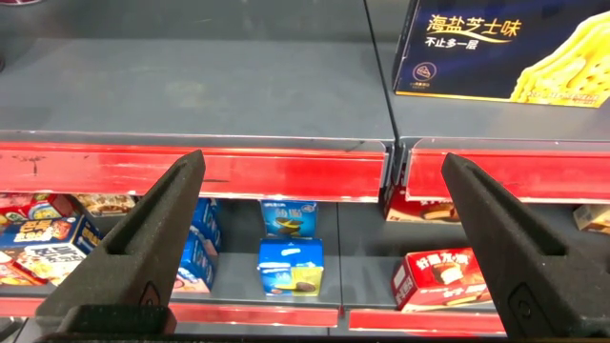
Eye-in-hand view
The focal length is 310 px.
How far does the camera sit from the red box at <438, 276>? Tell me briefly.

Its depth is about 47 cm.

Would you say pixel <277, 92> sits under 44 cm away from the camera?

Yes

Which one is less deep in the scene, pixel <565, 320> or pixel <379, 20>? Tell me briefly.

Closer: pixel <565, 320>

How far from pixel <329, 270> is the red box at <438, 276>? Tell me briefly.

~20 cm

Depth of pixel <268, 211> from the viewer? Tell me briefly.

I'd say 57 cm.

Please report the distance between the lens and pixel <538, 191>. Tell me briefly.

The camera is 24 cm from pixel <538, 191>.

